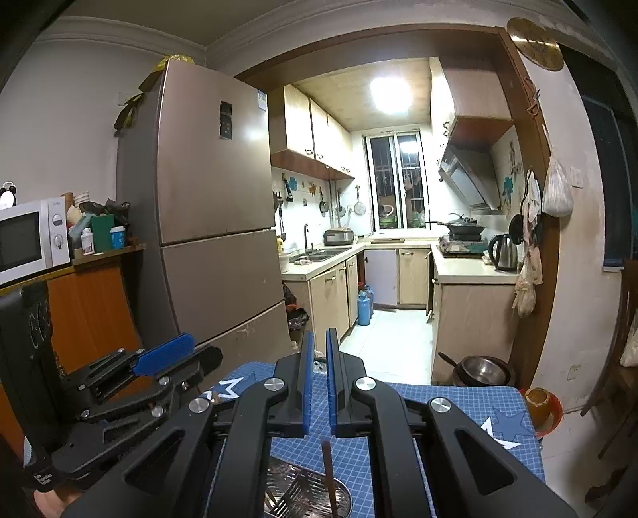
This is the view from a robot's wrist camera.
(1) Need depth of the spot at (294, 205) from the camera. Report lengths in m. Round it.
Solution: 2.45 metres
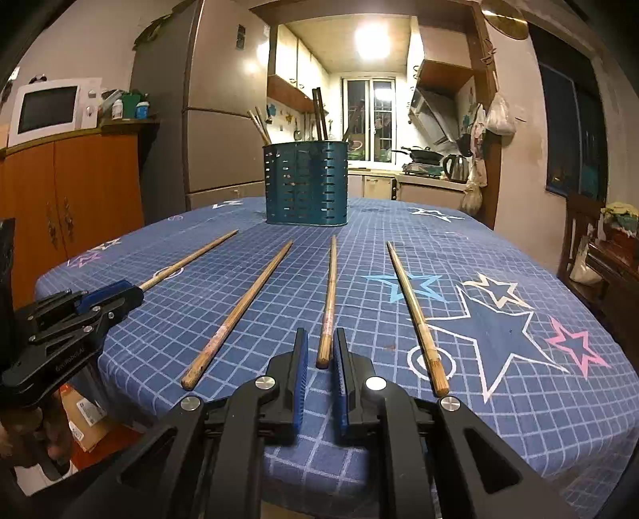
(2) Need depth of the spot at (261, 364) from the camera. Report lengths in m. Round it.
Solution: 0.12 metres
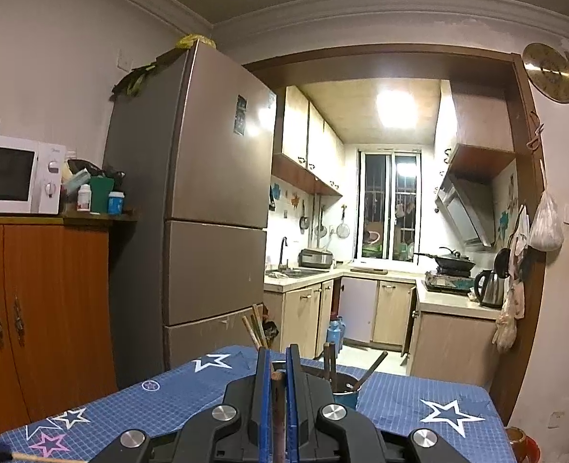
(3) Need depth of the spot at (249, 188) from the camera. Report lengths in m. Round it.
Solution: 1.26 metres
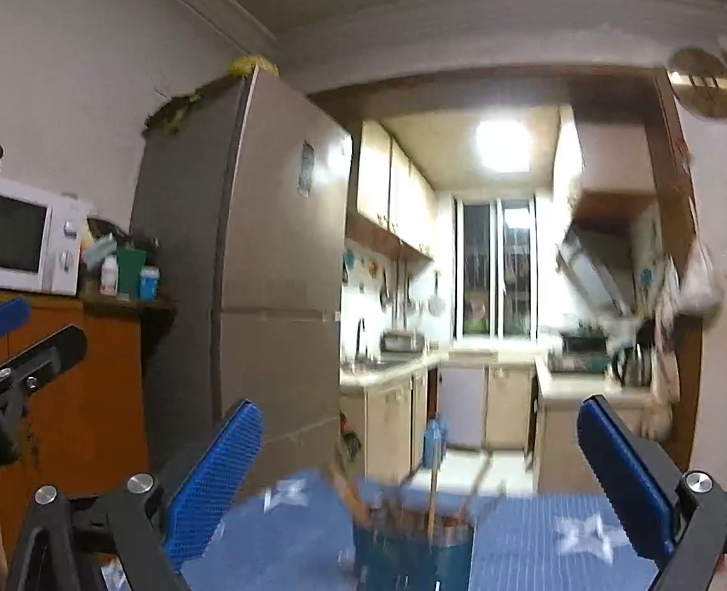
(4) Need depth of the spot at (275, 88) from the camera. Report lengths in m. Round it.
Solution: 1.05 metres
